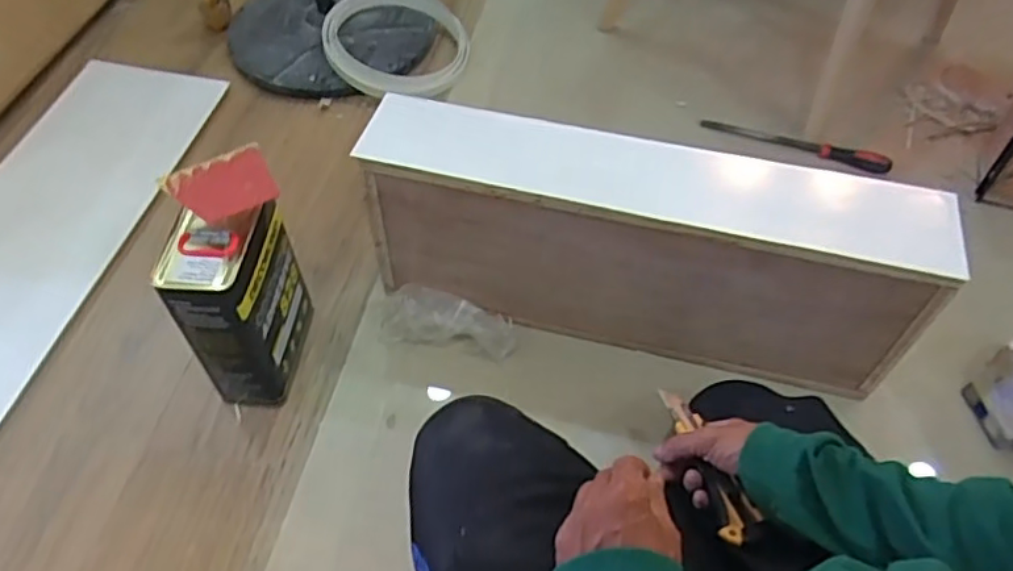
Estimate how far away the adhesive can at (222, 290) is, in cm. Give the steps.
Edges: (269, 200), (269, 406)
Actual size ≈ 24.0 cm
Apparent size = 406 − 200 = 206 px
Focal length ≈ 730 px
Depth = focal length × actual size ÷ apparent size = 730 × 24.0 ÷ 206 = 85.0 cm
